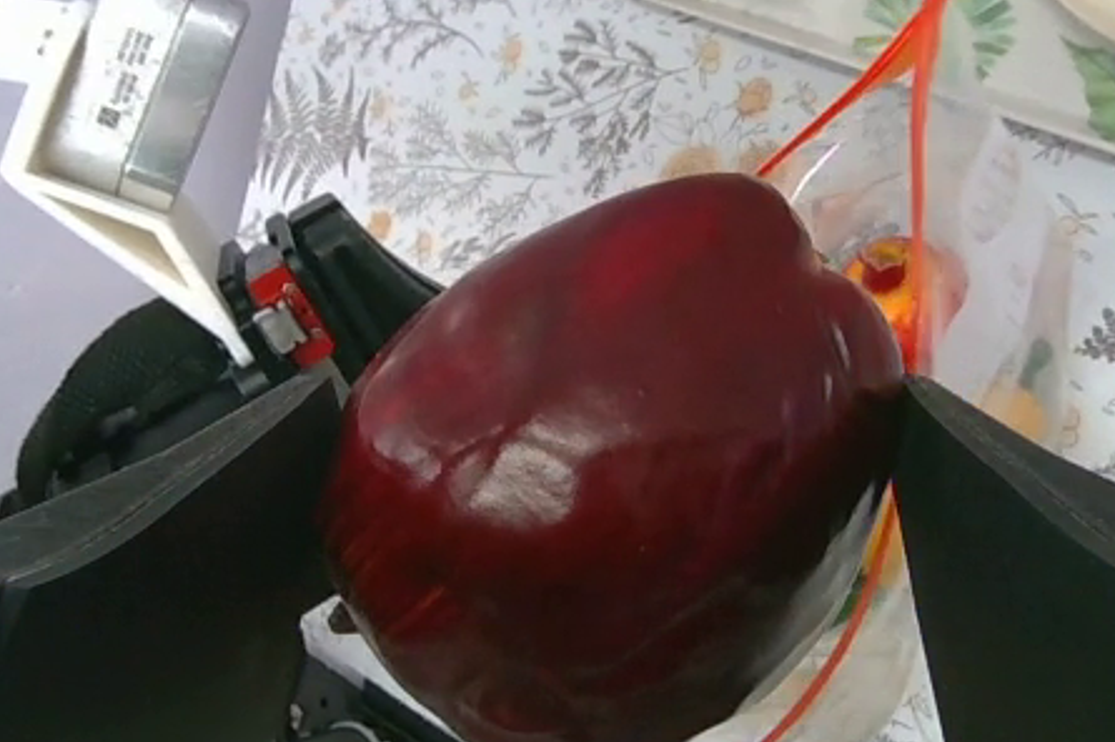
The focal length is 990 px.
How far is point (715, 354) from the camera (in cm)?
11.7
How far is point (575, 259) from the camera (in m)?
0.123
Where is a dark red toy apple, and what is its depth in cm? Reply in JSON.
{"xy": [612, 462], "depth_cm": 11.0}
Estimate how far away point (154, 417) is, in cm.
20.2
